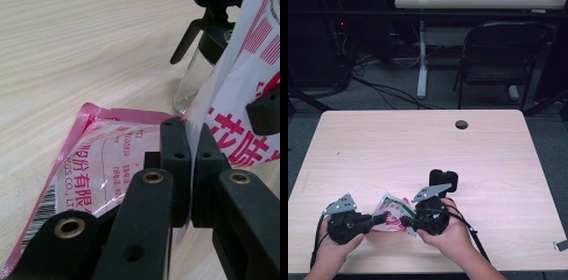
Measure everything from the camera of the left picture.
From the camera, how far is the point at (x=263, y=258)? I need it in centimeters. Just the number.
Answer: 4.8
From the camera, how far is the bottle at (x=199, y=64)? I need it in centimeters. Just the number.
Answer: 20.3
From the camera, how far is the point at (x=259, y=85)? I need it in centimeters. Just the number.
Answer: 12.3
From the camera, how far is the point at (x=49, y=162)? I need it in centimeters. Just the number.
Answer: 18.3
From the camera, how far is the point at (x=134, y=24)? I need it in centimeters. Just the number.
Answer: 33.6
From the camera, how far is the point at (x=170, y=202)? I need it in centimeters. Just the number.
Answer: 6.5
